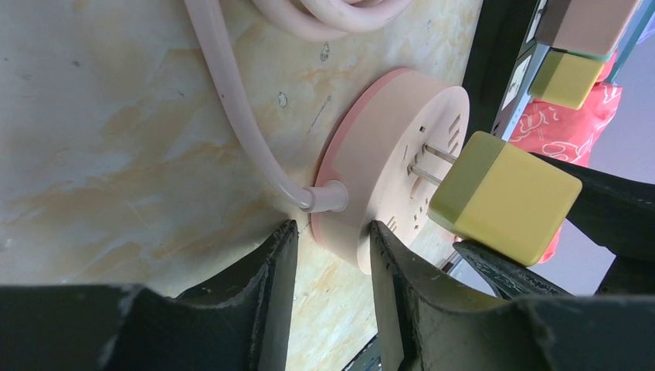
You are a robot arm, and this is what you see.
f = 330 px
the spot at pixel (519,202) or the spot at pixel (314,176) nearer to camera
Format: JSON
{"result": "spot at pixel (519,202)"}
Camera-to-spot at pixel (167,198) range? I need it in meters. Format: JSON
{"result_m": 0.095}
How far into the scene is the spot at pixel (28,52), counting from the camera? I need it in meters. Format: JSON
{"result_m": 0.060}
